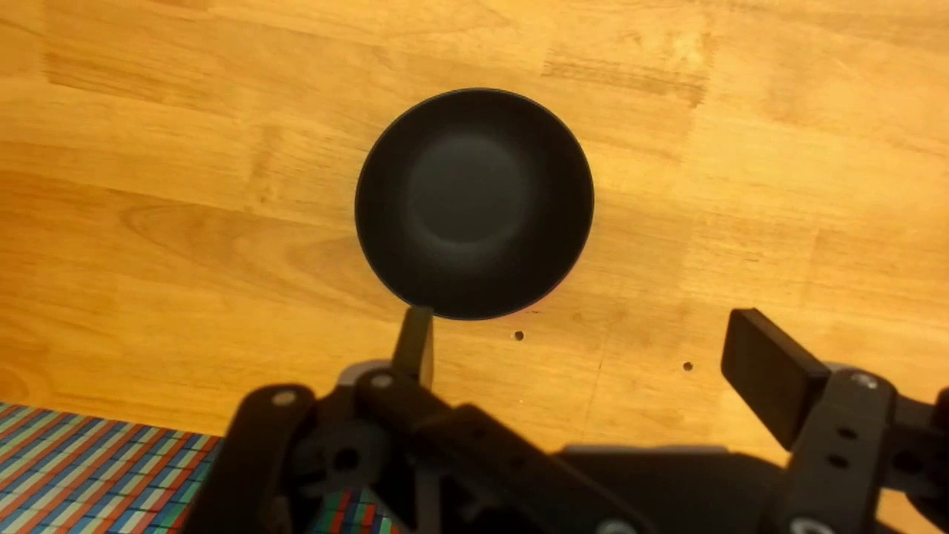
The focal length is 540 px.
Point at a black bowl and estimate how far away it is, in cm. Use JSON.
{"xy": [474, 199], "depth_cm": 46.3}
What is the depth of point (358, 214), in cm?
38.1
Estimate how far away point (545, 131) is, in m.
0.402
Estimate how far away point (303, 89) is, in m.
0.446
